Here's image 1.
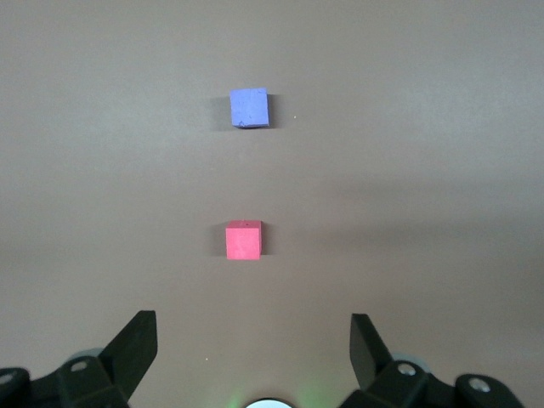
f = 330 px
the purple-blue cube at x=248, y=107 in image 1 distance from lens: 547 mm
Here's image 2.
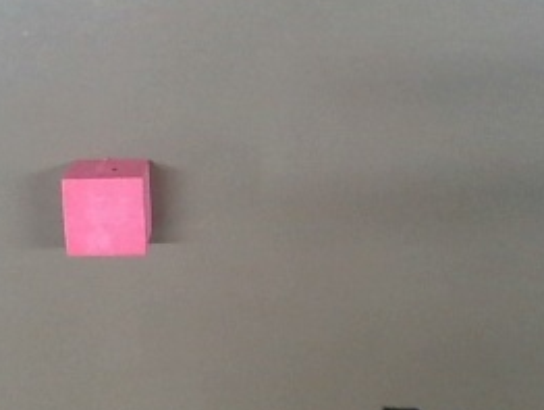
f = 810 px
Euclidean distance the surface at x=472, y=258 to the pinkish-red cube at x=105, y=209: 303 mm
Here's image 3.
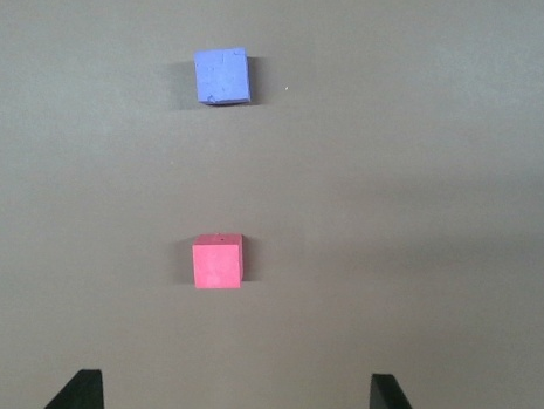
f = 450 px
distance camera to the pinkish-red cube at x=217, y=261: 584 mm
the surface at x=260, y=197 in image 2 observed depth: 649 mm
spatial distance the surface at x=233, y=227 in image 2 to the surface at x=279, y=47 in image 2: 149 mm
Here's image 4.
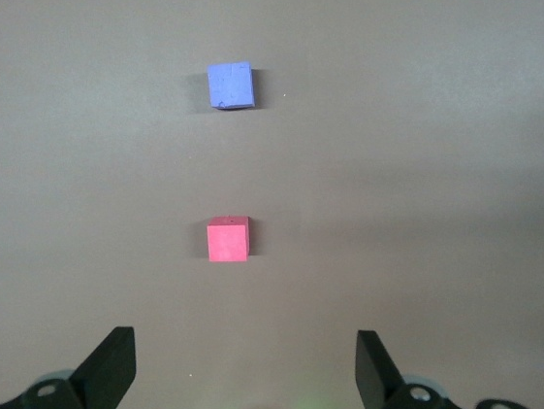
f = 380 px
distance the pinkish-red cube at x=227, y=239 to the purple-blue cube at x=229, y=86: 229 mm
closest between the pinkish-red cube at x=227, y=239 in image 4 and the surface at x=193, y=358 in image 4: the pinkish-red cube at x=227, y=239 in image 4
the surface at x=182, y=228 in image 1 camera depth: 649 mm
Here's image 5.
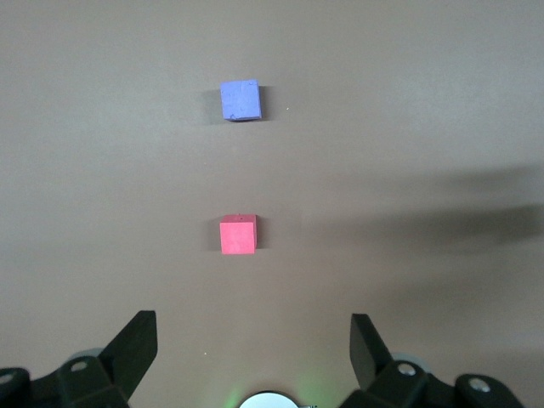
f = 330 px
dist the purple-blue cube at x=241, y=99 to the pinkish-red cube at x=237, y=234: 229 mm
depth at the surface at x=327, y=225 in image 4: 641 mm
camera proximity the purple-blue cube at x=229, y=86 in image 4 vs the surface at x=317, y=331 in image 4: the purple-blue cube at x=229, y=86 in image 4
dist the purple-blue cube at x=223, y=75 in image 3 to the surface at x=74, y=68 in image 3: 213 mm
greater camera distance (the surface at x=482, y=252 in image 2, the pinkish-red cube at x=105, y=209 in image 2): the surface at x=482, y=252 in image 2
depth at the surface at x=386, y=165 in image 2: 651 mm
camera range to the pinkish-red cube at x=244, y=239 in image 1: 591 mm
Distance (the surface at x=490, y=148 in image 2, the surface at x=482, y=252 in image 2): 86 mm
